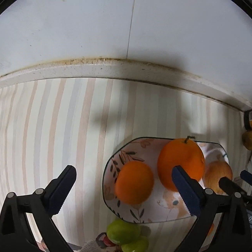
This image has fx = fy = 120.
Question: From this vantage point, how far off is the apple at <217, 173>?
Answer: roughly 14.7cm

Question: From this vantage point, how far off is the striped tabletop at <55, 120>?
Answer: roughly 19.8cm

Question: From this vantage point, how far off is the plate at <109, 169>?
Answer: roughly 16.8cm

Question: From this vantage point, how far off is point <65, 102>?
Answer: roughly 20.5cm

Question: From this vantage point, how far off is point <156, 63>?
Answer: roughly 18.2cm

